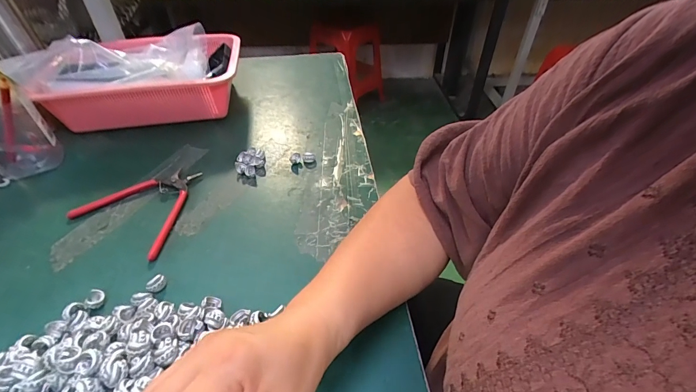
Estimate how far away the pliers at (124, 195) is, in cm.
42.0
